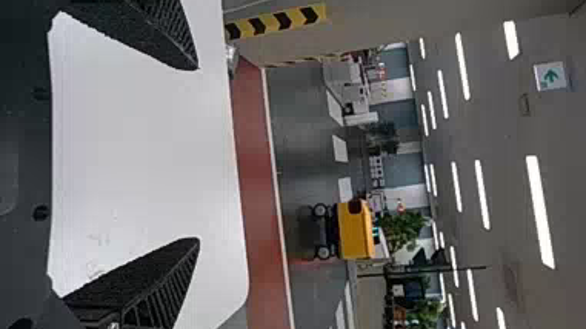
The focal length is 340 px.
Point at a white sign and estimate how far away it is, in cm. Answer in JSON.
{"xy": [549, 73], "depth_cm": 281.4}
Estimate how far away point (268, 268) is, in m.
2.81
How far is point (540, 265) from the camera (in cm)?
396.9
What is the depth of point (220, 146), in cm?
57.2
